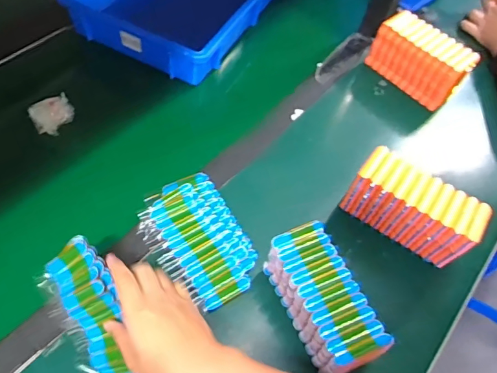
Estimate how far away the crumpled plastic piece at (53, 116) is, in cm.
64.7
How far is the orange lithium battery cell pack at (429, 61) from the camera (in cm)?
74.9
